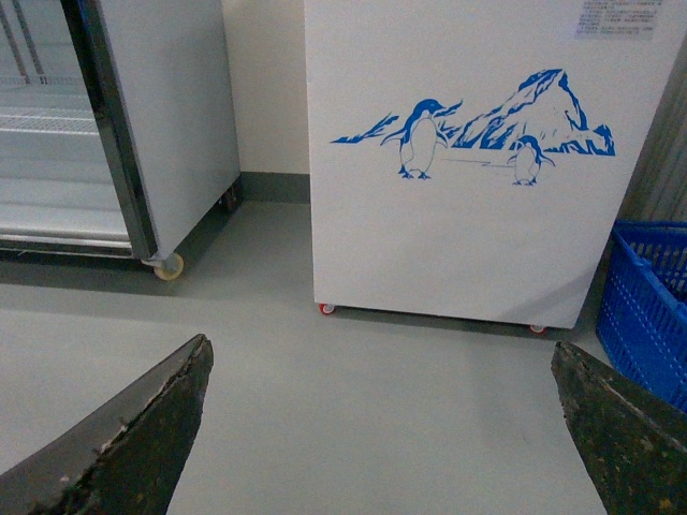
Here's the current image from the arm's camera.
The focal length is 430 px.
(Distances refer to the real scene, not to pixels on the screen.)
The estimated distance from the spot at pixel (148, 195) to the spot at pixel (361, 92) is 47.6 cm.
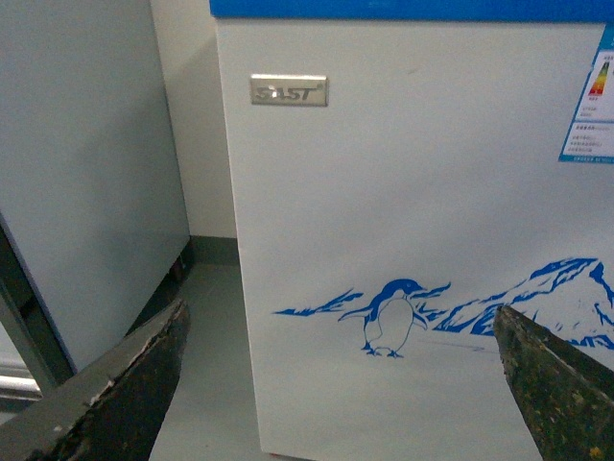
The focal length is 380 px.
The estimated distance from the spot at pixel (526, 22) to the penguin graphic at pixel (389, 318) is 31.8 cm.
